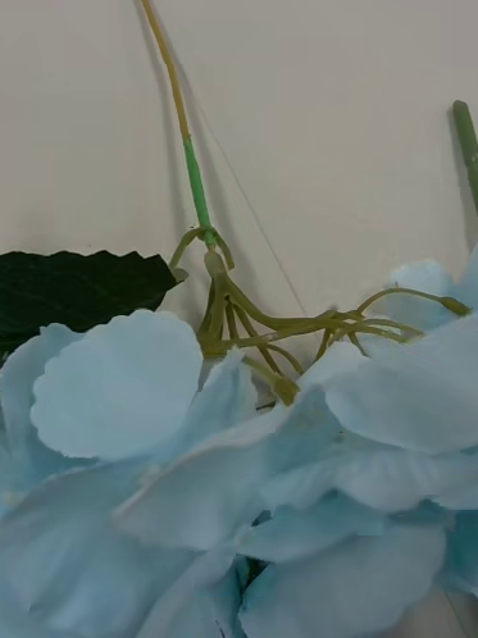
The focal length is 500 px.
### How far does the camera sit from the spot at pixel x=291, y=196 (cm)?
That's 17.8 cm.

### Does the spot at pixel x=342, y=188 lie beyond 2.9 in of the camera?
yep

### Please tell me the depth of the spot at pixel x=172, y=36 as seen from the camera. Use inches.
About 7.9 in from the camera.

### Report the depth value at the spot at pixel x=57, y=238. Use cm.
Around 16.8 cm.

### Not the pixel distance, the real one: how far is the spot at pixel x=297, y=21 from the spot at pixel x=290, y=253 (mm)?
approx 109 mm

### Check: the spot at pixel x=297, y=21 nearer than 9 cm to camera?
nope

